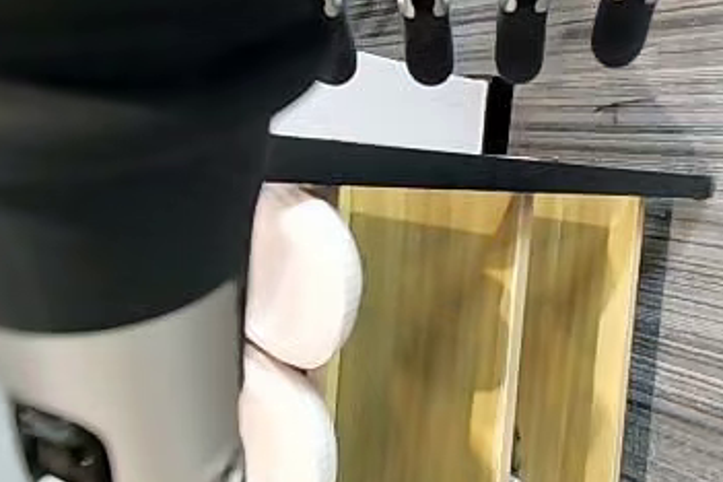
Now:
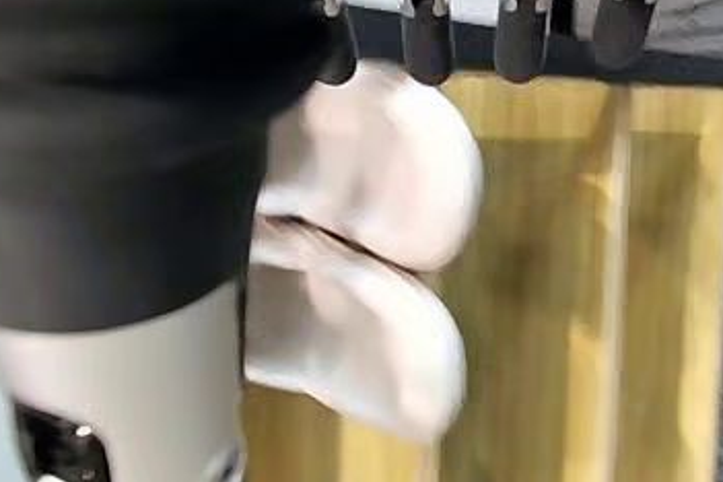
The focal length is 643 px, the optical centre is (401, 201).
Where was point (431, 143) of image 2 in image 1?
[320, 252]
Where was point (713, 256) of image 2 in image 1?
[616, 344]
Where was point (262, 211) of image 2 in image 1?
hidden
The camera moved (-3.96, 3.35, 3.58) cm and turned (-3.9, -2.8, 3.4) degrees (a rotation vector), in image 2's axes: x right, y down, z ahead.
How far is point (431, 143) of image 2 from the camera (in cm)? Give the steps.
Match in image 1: (320, 252)
Lens distortion: small
Without the rotation = (320, 252) rotated by (3.9, 2.8, -3.4) degrees = (354, 212)
Shift in x = 354 - 431 = -77 px
Pixels from centre = 354 - 401 = -47 px
Depth = (focal length × move right - pixels from centre × move ahead) / shift = (643 × (-3.96) - (-47) × 3.58) / (-77) = (-2546.28 - (-168.26)) / (-77) = -2378.02 / (-77) = 30.9 cm
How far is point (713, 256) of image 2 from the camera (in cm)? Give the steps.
Match in image 1: (616, 344)
Lens distortion: small
Without the rotation = (616, 344) rotated by (3.9, 2.8, -3.4) degrees = (656, 287)
Shift in x = 656 - 713 = -57 px
Pixels from centre = 656 - 401 = 255 px
Depth = (focal length × move right - pixels from centre × move ahead) / shift = (643 × (-3.96) - 255 × 3.58) / (-57) = (-2546.28 - 912.9) / (-57) = -3459.18 / (-57) = 60.7 cm
